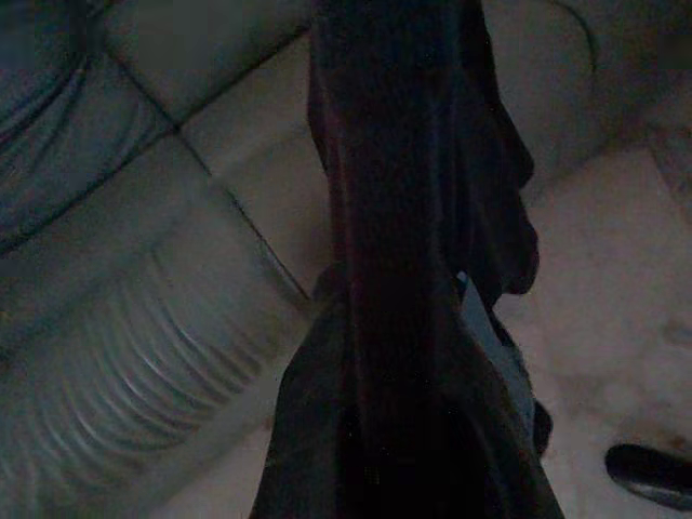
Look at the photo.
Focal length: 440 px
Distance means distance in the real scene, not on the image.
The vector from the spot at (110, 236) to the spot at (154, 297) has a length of 17.7 cm.
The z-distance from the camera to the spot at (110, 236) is 62.6 cm.
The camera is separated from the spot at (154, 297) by 51.4 cm.
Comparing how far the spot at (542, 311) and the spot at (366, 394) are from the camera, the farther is the spot at (542, 311).
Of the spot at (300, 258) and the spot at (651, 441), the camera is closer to the spot at (300, 258).
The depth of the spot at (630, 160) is 89.6 cm.
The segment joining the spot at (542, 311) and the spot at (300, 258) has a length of 48.3 cm.
